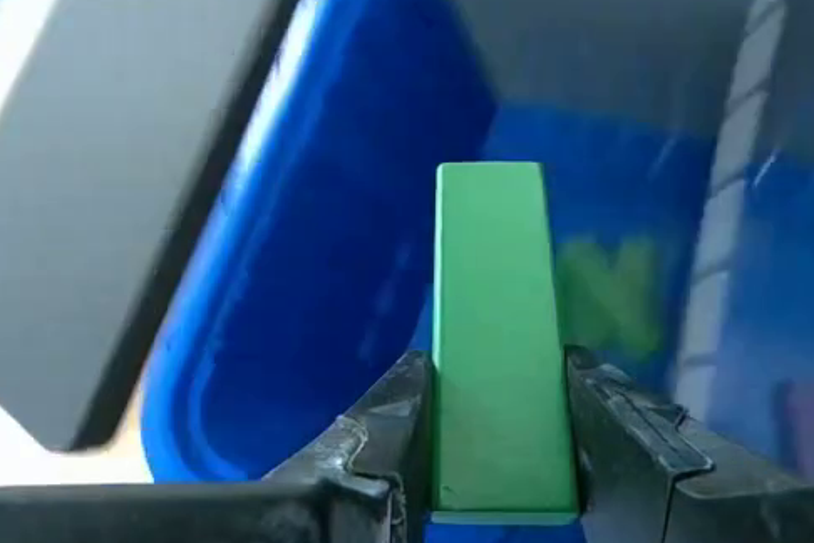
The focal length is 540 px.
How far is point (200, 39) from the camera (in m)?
0.510
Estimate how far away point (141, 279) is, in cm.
48.2
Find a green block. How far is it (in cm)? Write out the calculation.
Position in the image: (503, 426)
Opposite edges: (434, 343), (560, 343)
Apparent span = 560 − 434 = 126 px
Actual span ≈ 2.3 cm
Distance = focal length × actual span ÷ apparent span = 540 × 2.3 ÷ 126 = 9.9 cm
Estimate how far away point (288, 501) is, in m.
0.035
